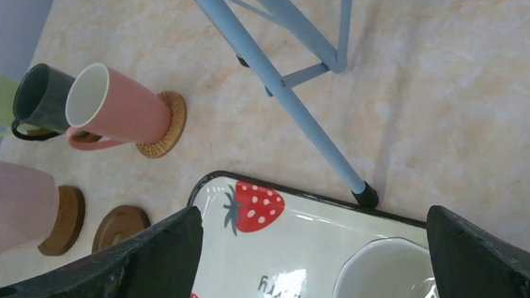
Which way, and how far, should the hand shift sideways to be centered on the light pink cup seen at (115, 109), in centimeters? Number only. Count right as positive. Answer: -24.1
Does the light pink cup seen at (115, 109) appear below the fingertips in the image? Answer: no
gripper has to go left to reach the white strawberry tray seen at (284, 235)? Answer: yes
